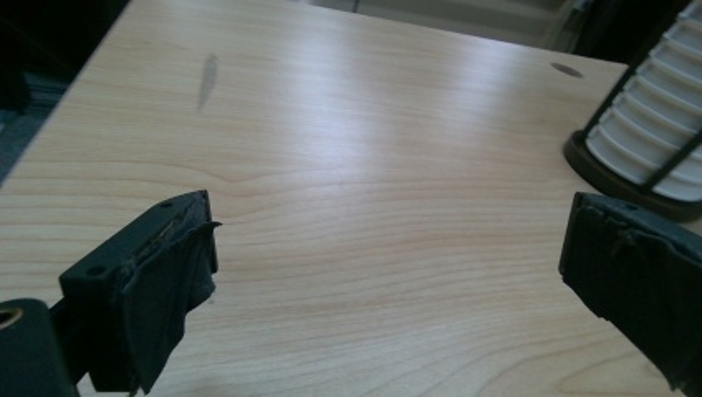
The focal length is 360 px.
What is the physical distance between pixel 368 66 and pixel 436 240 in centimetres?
22.2

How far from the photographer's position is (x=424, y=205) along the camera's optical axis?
0.206 meters

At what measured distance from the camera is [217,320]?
0.129 meters

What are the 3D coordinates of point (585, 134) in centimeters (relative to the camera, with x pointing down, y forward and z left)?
(-5.2, 29.1, -19.1)

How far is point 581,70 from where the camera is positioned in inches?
21.31

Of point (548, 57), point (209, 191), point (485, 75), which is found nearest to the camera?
point (209, 191)

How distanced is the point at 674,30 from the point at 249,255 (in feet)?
0.960

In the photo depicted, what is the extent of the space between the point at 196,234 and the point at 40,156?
0.147 metres

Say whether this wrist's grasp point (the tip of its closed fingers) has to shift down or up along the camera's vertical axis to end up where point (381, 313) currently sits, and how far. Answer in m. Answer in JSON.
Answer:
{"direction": "down", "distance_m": 0.039}

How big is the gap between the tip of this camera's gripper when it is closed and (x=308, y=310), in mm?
52

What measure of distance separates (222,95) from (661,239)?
245mm

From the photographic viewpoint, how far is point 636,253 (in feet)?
0.240

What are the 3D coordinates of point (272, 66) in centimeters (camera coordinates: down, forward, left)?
(-11.0, 29.9, 6.6)

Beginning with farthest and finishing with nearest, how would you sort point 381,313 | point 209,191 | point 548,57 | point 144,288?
point 548,57, point 209,191, point 381,313, point 144,288

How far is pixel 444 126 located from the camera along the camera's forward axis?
0.947ft

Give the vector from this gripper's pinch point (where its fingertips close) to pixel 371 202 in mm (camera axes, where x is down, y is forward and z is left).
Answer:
(-5, 83, -2)

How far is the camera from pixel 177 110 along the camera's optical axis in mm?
222

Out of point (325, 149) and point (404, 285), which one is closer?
point (404, 285)

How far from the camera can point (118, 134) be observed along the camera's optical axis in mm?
192

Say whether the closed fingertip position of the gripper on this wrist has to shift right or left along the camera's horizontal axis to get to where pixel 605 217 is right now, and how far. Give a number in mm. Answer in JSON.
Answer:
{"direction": "right", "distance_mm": 47}

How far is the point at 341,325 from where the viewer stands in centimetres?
13.8

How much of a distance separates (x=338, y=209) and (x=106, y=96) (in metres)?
0.159

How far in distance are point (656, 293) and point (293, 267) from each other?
0.119 metres

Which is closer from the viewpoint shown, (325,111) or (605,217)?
(605,217)

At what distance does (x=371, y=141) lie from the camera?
246 mm

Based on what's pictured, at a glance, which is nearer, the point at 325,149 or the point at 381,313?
the point at 381,313

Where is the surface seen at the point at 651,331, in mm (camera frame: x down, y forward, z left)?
(26, 71, -60)
